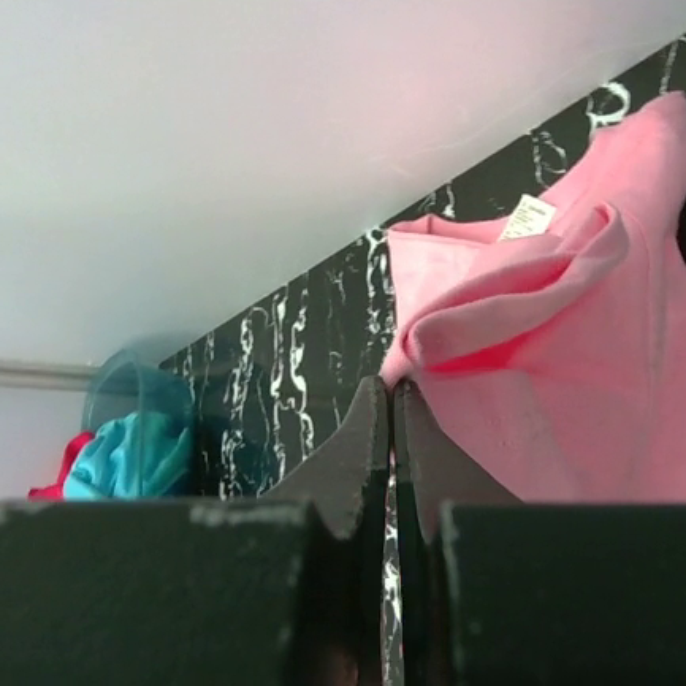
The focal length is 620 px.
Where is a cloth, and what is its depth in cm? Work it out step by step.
Location: (137, 457)
Opposite edges: (78, 457), (191, 453)
Apparent size = √((191 − 78)² + (457 − 453)²) = 113 px
Real size ≈ 12.0 cm
Depth = focal length × real size / apparent size = 620 × 12.0 / 113 = 65.8 cm
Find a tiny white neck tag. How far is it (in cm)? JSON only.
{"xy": [531, 217], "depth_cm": 38.2}
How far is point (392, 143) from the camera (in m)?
0.40
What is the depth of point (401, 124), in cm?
38.4
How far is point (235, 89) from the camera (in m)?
0.34
